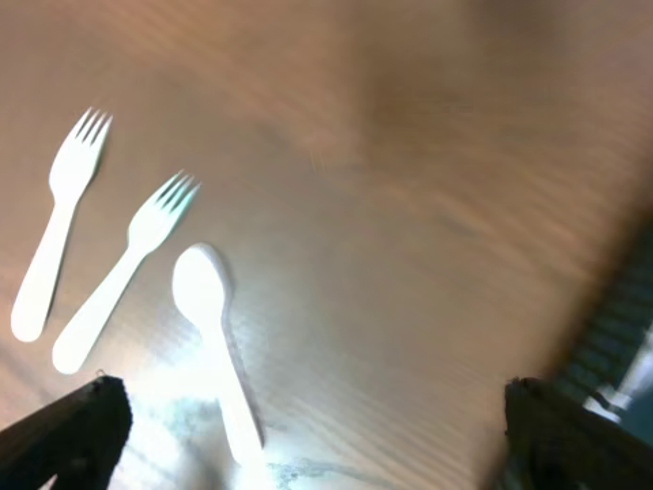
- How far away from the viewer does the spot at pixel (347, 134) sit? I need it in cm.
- 30.5 cm
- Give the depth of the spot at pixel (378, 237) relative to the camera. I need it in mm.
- 310 mm
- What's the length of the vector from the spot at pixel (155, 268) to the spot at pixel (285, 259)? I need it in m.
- 0.092 m
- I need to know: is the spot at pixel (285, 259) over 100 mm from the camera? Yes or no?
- yes
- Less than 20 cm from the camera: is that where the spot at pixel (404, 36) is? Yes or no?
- no
